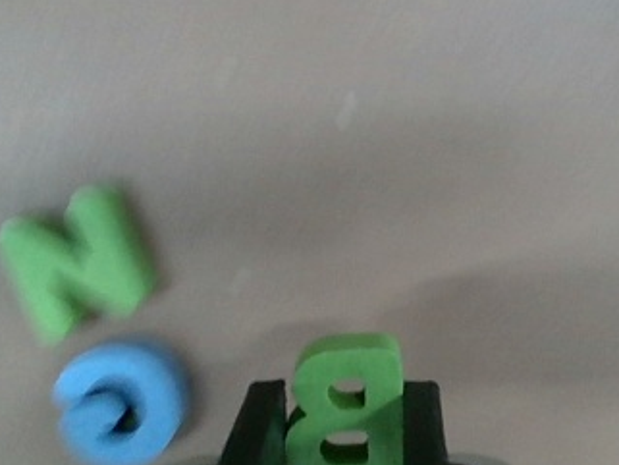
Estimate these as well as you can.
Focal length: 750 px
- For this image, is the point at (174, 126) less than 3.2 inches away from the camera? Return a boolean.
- False
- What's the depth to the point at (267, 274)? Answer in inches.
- About 7.6 inches
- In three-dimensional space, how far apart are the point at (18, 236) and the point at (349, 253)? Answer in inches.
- About 3.2 inches
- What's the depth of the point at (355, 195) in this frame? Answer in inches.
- About 7.3 inches
